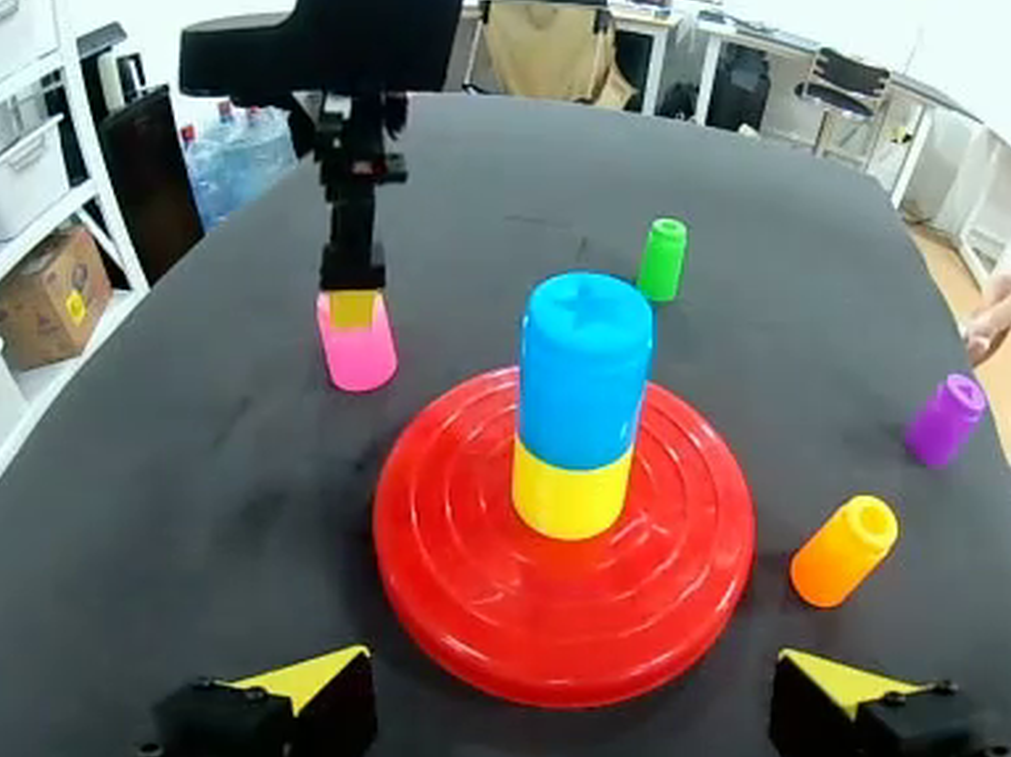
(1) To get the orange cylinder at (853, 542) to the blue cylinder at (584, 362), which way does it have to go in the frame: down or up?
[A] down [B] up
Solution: B
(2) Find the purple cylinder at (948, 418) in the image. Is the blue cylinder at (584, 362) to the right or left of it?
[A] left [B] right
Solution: A
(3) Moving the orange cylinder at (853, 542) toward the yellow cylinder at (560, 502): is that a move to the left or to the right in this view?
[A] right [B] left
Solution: B
